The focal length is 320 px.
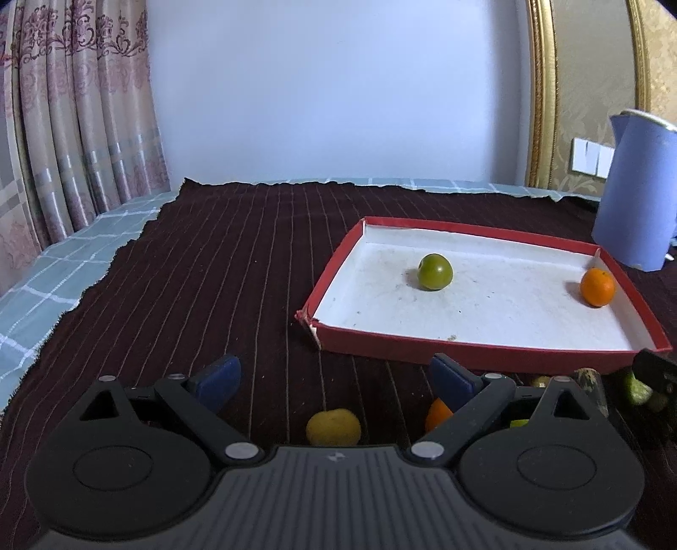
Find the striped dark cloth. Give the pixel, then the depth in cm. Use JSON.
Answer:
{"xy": [189, 275], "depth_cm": 34.8}

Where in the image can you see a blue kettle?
[634, 194]

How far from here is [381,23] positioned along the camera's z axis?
0.65m

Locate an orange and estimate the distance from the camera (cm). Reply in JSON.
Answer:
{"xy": [597, 287], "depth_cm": 24.0}

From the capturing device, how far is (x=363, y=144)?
0.86m

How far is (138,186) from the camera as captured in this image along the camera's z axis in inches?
38.27

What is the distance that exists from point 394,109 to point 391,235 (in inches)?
23.75

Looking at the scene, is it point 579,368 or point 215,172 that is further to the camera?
point 215,172

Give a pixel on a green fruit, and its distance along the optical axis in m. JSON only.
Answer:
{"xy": [435, 271], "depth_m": 0.285}

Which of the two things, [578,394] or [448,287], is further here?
[448,287]

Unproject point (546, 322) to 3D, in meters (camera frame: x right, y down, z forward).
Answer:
(0.194, 0.037, 0.242)

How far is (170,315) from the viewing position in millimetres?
284

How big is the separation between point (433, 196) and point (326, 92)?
50.9cm

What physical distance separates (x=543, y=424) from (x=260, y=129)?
3.348ft

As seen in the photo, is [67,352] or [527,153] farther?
[527,153]

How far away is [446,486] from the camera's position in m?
0.05

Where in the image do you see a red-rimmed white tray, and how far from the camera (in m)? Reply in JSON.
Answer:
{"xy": [487, 357], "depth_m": 0.198}

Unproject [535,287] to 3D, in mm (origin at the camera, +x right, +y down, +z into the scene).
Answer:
(211, 6, 286)

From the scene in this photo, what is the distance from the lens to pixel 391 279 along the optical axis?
318 mm

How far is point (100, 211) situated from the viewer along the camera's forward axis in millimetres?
781

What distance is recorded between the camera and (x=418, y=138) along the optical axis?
81.2cm

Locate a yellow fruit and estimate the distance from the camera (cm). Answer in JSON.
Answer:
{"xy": [334, 427], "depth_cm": 16.2}

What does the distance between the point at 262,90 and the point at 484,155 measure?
0.69m
